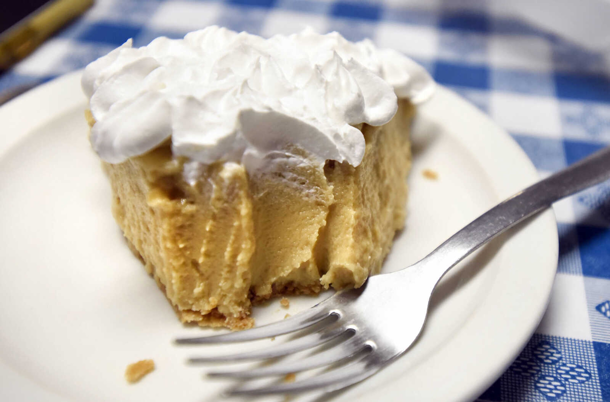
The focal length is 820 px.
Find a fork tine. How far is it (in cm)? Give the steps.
Pixel: (281, 347)
Edges: (190, 362), (348, 330)
Apparent span = √((348 - 190)² + (362 - 330)²) = 161 px
Actual span ≈ 4.0 cm
Depth = focal length · actual span / apparent span = 820 · 4.0 / 161 = 20.4 cm
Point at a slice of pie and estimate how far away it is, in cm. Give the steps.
Pixel: (254, 163)
Edges: (105, 166), (410, 158)
Apparent span = √((410 - 105)² + (166 - 158)²) = 305 px
Actual span ≈ 8.2 cm
Depth = focal length · actual span / apparent span = 820 · 8.2 / 305 = 22.0 cm
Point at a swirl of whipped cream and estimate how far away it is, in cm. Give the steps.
Pixel: (245, 94)
Edges: (91, 102), (433, 87)
Apparent span = √((433 - 91)² + (102 - 87)²) = 342 px
Actual span ≈ 9.0 cm
Depth = focal length · actual span / apparent span = 820 · 9.0 / 342 = 21.6 cm
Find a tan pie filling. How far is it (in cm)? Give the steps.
Pixel: (263, 224)
Edges: (129, 246), (405, 199)
Apparent span = √((405 - 129)² + (246 - 199)²) = 280 px
Actual span ≈ 7.6 cm
Depth = focal length · actual span / apparent span = 820 · 7.6 / 280 = 22.3 cm
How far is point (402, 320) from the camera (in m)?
0.209
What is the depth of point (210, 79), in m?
0.215
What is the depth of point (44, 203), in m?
0.251
